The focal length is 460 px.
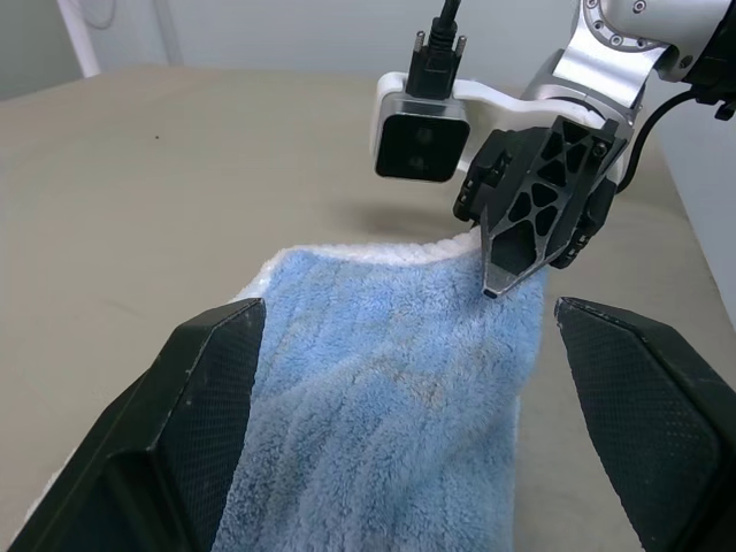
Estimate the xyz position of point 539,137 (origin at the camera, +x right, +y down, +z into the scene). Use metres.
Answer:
(0.064, -0.052, 0.167)

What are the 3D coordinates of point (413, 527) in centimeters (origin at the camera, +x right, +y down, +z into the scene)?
(1.2, 6.5, 11.7)

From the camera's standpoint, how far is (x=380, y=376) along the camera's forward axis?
0.146 metres

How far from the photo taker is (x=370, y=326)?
17.2cm

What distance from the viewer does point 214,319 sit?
0.082 metres

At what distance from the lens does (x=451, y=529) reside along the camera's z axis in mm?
119

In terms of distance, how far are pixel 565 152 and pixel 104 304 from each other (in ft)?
0.763

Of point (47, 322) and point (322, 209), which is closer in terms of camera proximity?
point (47, 322)

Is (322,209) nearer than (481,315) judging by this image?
No

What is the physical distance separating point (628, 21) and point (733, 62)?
5.8 cm

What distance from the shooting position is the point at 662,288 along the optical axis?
25.2cm

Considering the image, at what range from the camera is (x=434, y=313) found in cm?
17.2

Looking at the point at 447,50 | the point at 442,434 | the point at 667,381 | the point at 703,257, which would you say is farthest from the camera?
the point at 703,257

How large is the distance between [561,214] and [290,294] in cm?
11.0

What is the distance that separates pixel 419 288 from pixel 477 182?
5.6cm

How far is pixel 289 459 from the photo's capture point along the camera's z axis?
0.125 metres

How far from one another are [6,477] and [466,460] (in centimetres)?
16.5

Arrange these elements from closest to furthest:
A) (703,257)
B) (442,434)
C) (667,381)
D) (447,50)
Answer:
(667,381) < (442,434) < (447,50) < (703,257)

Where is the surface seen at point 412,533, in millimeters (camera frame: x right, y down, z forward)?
(12, 66, 116)

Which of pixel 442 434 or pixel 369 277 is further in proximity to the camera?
pixel 369 277

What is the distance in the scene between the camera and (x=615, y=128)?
176mm

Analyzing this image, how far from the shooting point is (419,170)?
0.221 m

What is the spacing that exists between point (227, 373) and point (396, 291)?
4.44 inches
